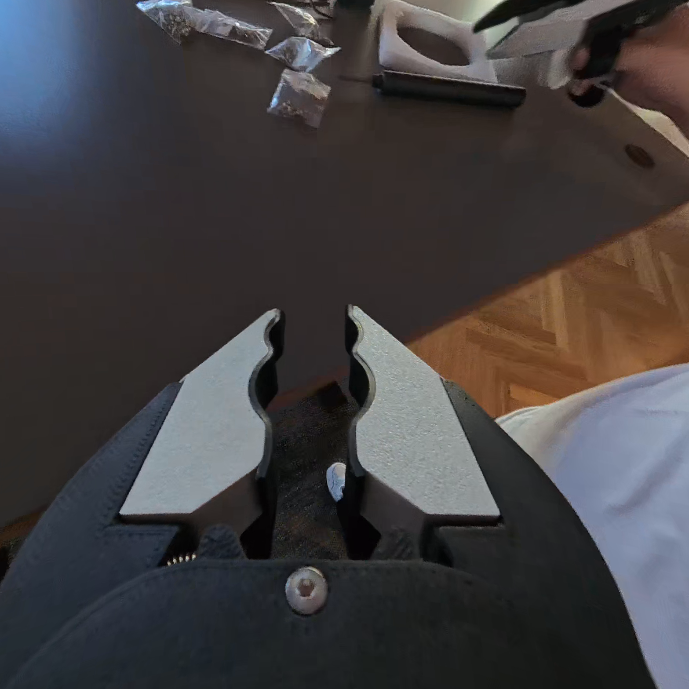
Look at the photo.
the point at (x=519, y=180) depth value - 0.314 metres.
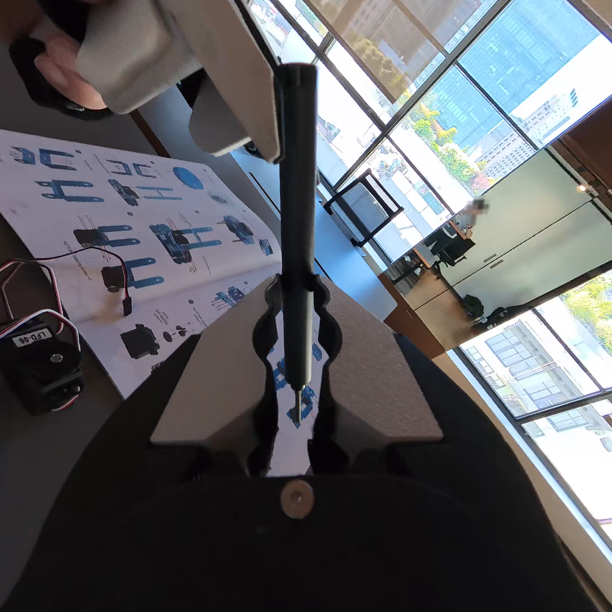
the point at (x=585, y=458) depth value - 2.923 metres.
